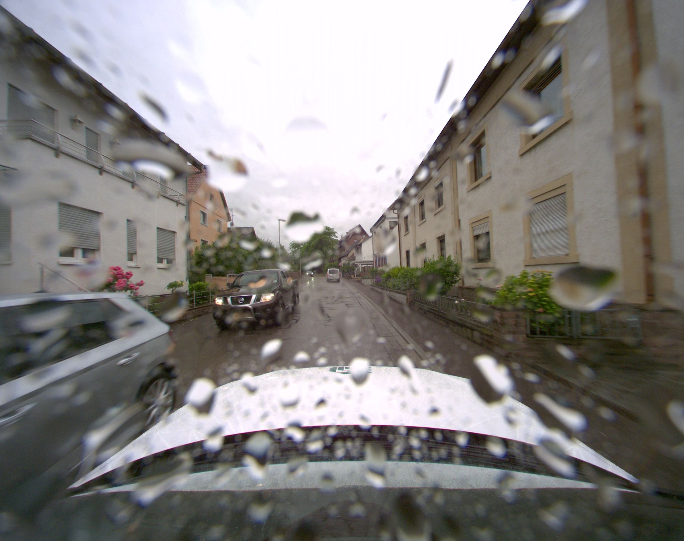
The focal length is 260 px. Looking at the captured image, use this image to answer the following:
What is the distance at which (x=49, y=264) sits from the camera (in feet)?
19.5

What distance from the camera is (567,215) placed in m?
4.98

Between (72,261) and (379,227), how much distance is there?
26664 millimetres

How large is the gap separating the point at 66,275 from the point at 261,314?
13.9 feet

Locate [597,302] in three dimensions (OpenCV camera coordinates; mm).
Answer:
(4310, 570, 4399)

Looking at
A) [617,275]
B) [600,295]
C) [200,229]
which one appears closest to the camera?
[617,275]

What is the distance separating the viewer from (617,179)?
4015 mm

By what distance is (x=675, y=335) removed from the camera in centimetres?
338

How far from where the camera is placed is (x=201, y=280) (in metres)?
11.6

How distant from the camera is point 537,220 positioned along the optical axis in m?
5.80

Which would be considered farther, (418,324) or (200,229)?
(200,229)

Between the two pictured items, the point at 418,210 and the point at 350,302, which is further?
the point at 418,210

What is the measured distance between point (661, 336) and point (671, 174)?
218 cm

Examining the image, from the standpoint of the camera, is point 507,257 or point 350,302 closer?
point 507,257

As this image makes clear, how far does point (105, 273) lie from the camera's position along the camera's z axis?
6318mm

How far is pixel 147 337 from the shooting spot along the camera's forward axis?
2.52 meters

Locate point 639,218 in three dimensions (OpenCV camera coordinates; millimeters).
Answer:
(4214, -717, 3688)

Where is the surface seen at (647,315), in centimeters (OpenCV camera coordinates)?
(407, 63, 347)

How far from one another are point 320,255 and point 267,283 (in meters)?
70.9

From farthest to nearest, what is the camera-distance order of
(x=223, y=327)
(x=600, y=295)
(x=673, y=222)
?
(x=223, y=327), (x=600, y=295), (x=673, y=222)

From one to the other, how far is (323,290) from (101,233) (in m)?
13.4

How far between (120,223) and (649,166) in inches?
473

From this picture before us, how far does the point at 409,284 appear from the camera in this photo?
1139 centimetres
